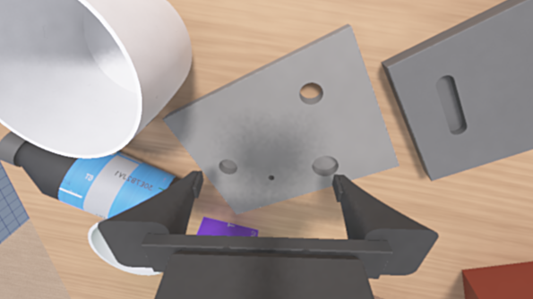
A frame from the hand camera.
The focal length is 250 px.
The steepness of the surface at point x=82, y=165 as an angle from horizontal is 63 degrees.
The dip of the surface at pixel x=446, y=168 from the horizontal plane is 0 degrees.
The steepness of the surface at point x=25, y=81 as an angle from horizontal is 88 degrees.
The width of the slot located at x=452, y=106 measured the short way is 10 millimetres.
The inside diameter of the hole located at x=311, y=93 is 16 millimetres.
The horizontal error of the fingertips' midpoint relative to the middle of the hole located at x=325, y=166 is 45 millimetres.
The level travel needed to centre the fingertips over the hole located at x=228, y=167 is 44 millimetres.
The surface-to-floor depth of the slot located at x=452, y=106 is 5 millimetres.
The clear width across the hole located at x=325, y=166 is 20 millimetres.
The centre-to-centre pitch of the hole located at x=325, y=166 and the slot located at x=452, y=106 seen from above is 92 millimetres.
